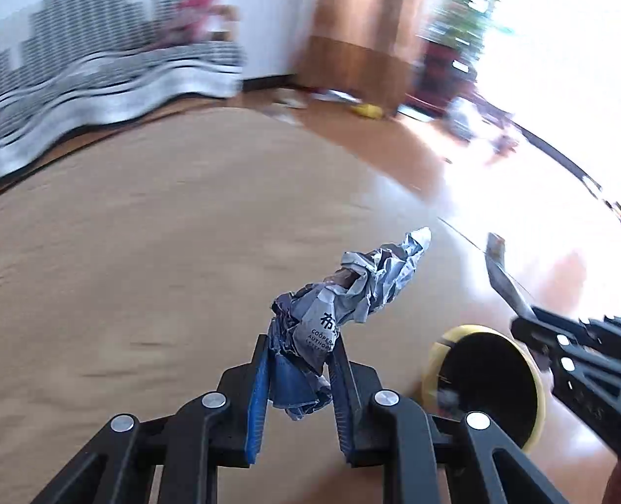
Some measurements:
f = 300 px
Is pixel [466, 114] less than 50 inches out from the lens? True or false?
False.
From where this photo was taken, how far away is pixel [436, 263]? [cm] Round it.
28 centimetres.
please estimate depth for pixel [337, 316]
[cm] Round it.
11 centimetres.
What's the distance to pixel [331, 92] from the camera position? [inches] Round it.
80 inches.
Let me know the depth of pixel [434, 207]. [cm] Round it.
116 centimetres.
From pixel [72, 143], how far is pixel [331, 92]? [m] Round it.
1.81 metres.
